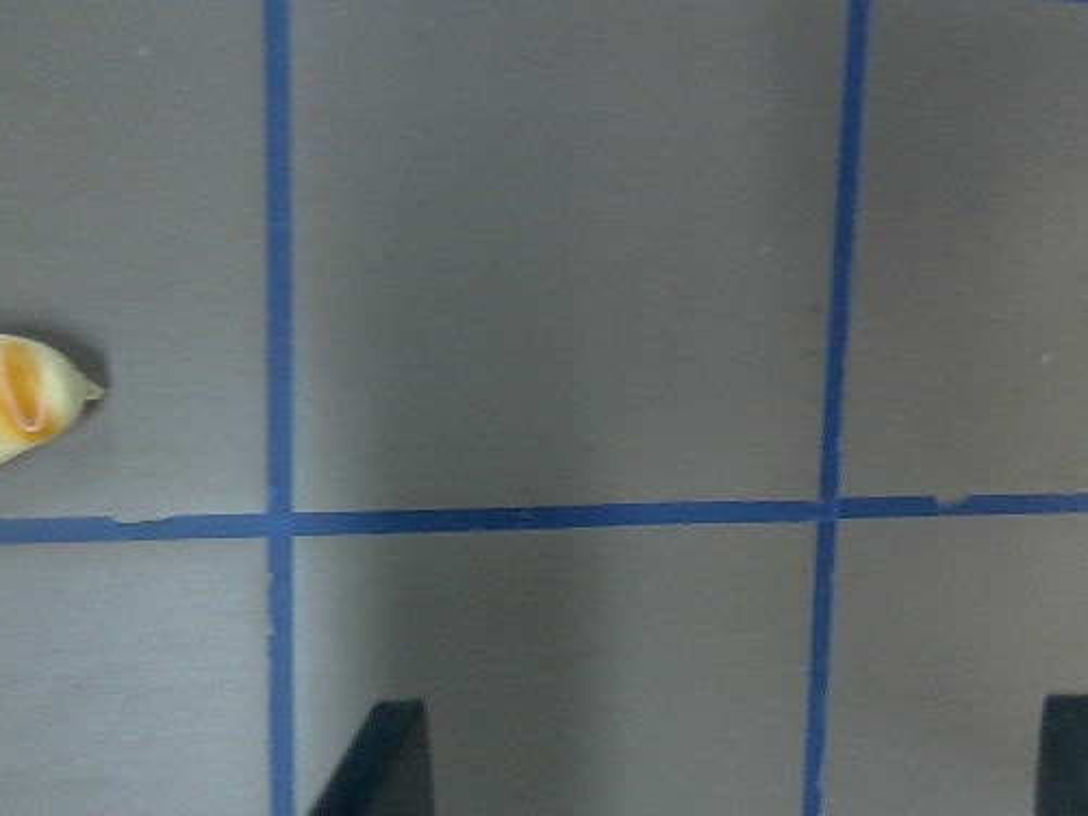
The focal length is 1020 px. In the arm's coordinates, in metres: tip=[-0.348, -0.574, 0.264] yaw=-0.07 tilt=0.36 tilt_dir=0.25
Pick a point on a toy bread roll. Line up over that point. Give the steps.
Toy bread roll: at (18, 393)
Going straight down, the gripper lands at: (480, 521)
Error right in the image ≈ -0.158 m
Error up in the image ≈ 0.054 m
Image right, in the arm's axes = (cos(yaw), sin(yaw)) = (cos(-0.07), sin(-0.07)) = (0.998, -0.070)
Image up, in the arm's axes = (-sin(yaw), cos(yaw)) = (0.070, 0.998)
Move = error right * image right + error up * image up = -0.158 * (0.998, -0.070) + 0.054 * (0.070, 0.998) = (-0.154, 0.065) m
New position = tip + move = (-0.348, -0.574) + (-0.154, 0.065) = (-0.502, -0.509) m
Distance to move = sqrt((-0.154)^2 + 0.065^2) = 0.167 m
Lined up before the move (within 0.02 m)? 0.167 >= 0.02, so no
